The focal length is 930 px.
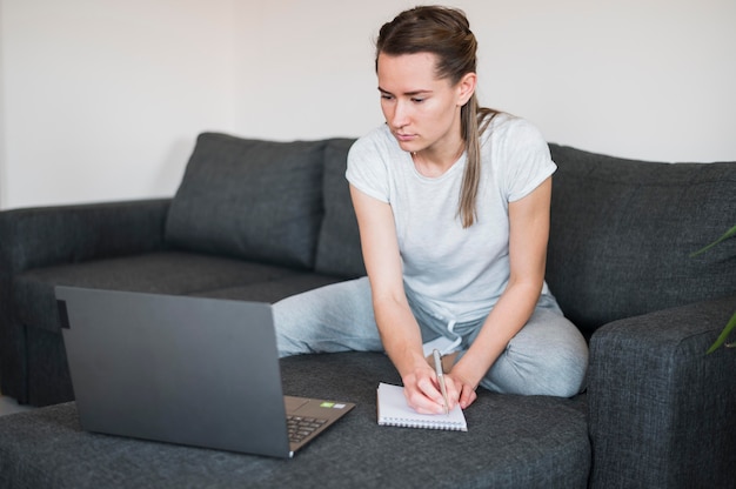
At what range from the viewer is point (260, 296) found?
8.41 feet

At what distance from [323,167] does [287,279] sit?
0.40m

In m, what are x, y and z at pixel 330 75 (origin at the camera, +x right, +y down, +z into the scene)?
(-0.14, -0.64, 3.51)

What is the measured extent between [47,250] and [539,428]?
1.91 meters

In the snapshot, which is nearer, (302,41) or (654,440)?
(654,440)

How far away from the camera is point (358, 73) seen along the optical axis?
3.39m

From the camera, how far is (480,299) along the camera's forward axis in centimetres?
200

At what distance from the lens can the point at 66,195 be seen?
3.61 meters

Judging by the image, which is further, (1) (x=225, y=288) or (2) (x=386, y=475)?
(1) (x=225, y=288)

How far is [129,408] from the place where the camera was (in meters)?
1.45

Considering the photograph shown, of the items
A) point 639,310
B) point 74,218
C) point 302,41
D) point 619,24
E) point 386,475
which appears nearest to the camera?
point 386,475

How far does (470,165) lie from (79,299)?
86 cm

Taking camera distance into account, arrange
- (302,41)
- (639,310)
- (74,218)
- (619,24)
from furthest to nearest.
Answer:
1. (302,41)
2. (74,218)
3. (619,24)
4. (639,310)

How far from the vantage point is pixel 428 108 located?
5.84ft

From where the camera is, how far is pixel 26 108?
3.46 m

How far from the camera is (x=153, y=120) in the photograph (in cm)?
383

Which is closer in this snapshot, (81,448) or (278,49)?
(81,448)

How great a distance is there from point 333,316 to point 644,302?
684 millimetres

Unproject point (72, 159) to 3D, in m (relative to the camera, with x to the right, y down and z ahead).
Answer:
(-1.15, -0.33, 3.61)

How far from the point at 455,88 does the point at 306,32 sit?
1906 mm

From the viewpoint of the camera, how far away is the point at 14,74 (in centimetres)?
342

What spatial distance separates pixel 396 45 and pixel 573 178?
2.28 ft

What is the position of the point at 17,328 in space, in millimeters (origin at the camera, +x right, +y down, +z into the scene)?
(-1070, 256, 2830)
